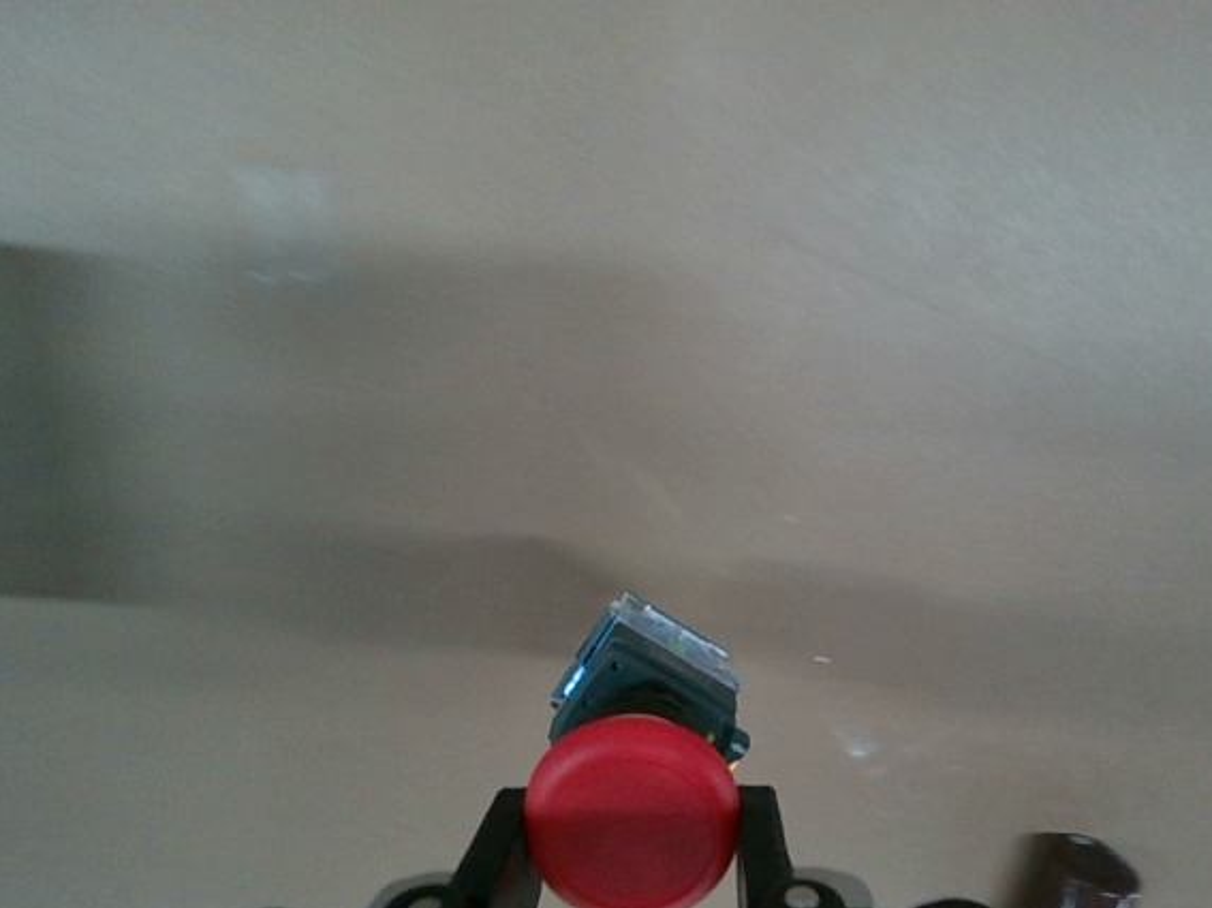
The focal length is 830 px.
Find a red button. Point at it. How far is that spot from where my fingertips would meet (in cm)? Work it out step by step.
Where the fingertips would meet: at (636, 835), depth: about 16.4 cm
Red button: at (631, 802), depth: about 14.3 cm
Forward = object depth - fingertip depth = 14.3 - 16.4 = -2.1 cm
Right of the fingertips: about 0.1 cm
Down from the fingertips: about -1.4 cm
Distance = sqrt(forward^2 + right^2 + down^2) = sqrt((-2.1)^2 + 0.1^2 + (-1.4)^2) = 2.5 cm
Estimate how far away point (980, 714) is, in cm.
29.4
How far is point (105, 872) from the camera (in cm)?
31.6
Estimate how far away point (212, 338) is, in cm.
25.1
